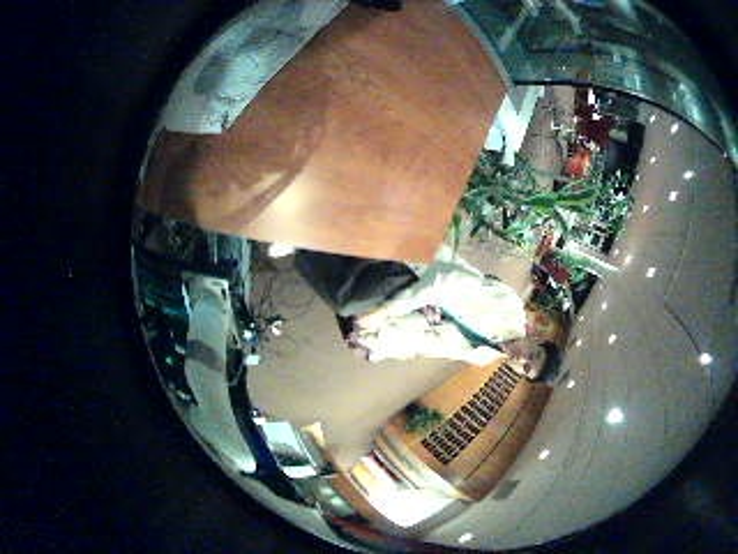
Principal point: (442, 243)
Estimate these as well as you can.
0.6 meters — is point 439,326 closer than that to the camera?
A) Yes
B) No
B
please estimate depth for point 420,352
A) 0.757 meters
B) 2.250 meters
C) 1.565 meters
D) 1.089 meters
A
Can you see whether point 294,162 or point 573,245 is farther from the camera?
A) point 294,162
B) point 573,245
B
